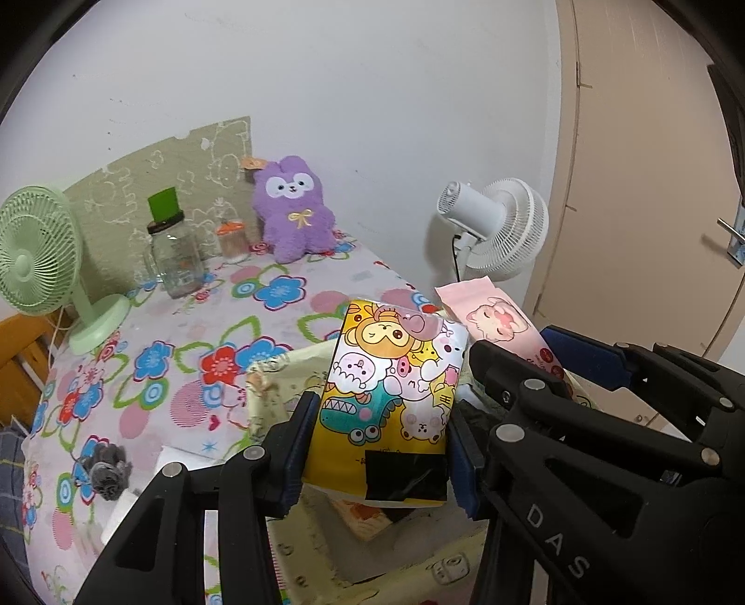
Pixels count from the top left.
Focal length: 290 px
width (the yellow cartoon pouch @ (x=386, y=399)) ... 4.4 cm.
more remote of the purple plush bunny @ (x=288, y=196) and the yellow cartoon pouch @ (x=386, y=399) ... The purple plush bunny.
